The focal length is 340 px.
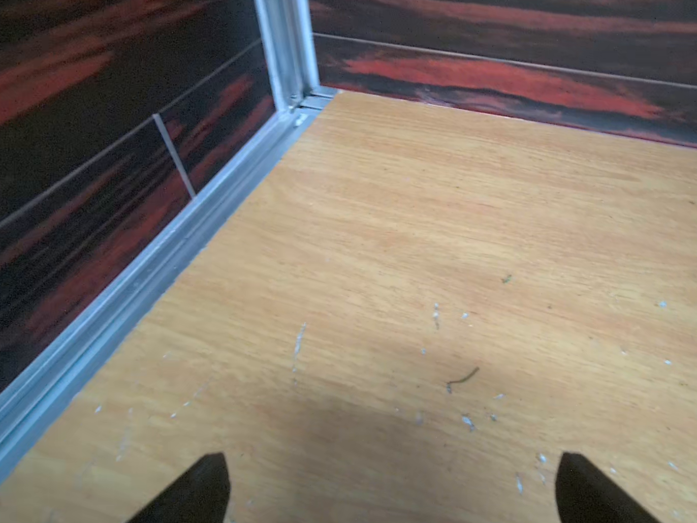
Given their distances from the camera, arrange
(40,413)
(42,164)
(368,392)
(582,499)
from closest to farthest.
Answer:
(582,499), (368,392), (40,413), (42,164)

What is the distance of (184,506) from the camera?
0.246 ft

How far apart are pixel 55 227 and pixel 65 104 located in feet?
0.250

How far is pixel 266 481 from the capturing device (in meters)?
0.163

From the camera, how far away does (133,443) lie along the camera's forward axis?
0.181 metres

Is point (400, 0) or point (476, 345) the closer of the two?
point (476, 345)

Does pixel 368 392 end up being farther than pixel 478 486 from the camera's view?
Yes

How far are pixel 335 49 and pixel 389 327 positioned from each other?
320 millimetres

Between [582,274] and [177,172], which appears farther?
[177,172]

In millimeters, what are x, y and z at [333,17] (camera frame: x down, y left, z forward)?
(-238, 14, 372)

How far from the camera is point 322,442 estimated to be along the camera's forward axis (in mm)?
171

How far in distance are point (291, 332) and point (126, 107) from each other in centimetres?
21.4

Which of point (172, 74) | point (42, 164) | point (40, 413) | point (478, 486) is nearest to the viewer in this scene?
point (478, 486)

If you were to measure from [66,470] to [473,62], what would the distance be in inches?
16.61

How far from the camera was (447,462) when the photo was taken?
15.9 cm

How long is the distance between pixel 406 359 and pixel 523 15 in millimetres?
308

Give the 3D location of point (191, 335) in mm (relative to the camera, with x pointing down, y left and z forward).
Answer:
(44, 95, 222)

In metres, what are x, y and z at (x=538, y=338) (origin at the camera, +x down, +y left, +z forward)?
(0.044, -0.117, 0.196)

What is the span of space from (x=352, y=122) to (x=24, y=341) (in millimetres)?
318

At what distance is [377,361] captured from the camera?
0.646 feet

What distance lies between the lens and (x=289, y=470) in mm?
165

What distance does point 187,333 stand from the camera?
0.731ft

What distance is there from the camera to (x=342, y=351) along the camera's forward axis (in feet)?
0.667
